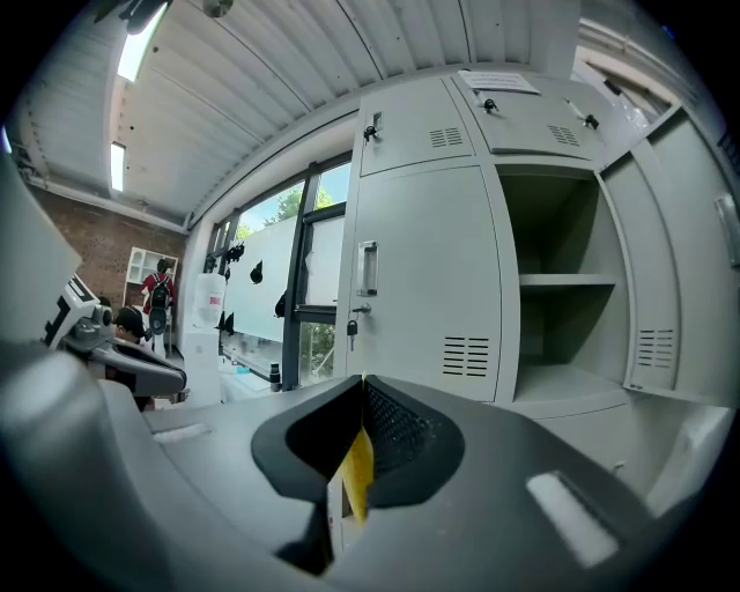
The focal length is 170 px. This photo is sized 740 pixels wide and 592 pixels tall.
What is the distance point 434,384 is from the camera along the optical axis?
0.25 m

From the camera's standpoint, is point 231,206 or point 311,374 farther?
point 231,206

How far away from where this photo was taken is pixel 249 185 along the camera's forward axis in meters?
1.78

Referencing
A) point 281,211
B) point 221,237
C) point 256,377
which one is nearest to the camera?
point 256,377

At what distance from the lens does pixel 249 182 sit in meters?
1.72

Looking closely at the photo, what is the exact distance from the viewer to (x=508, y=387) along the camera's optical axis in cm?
19.9

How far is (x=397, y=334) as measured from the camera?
285 millimetres

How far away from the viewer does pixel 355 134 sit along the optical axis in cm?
40.5

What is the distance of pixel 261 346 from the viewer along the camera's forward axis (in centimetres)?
156.6

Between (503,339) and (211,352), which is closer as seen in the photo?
(503,339)

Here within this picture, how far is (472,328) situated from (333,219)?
4.464 feet

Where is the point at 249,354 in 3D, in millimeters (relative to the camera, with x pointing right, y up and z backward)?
(-1316, -698, -1669)

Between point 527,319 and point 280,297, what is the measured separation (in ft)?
5.46

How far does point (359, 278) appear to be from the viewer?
1.077 feet

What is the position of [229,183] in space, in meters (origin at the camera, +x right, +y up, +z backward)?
(-1.885, 1.486, -1.787)

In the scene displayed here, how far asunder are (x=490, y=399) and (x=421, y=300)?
0.631ft

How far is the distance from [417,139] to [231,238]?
2921 mm

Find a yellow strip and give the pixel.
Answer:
(356, 472)
